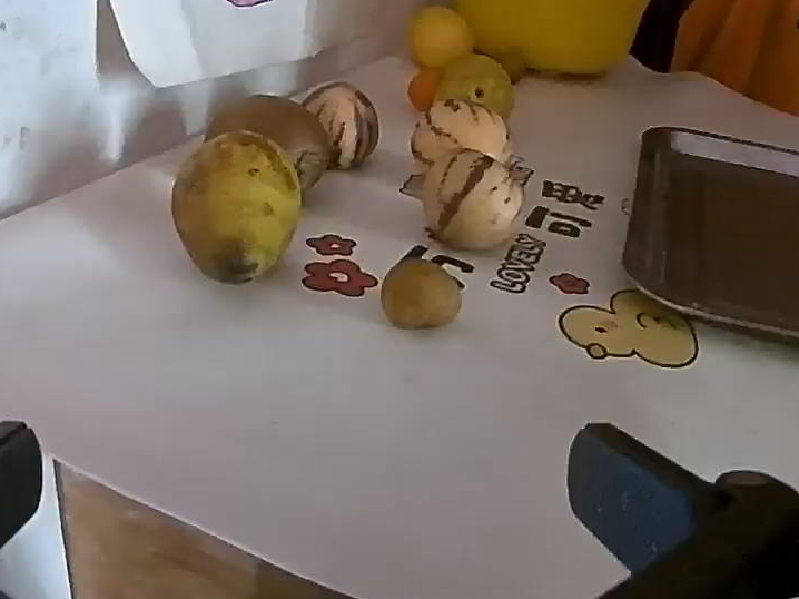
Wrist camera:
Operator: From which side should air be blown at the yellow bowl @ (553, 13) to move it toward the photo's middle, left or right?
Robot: right
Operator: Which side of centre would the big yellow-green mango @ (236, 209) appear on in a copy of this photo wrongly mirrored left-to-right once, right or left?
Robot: right
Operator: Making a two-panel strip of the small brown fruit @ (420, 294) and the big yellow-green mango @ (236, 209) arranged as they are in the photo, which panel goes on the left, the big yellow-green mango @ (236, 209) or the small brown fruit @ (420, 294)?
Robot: the big yellow-green mango
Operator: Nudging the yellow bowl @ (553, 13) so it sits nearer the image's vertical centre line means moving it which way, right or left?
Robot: left
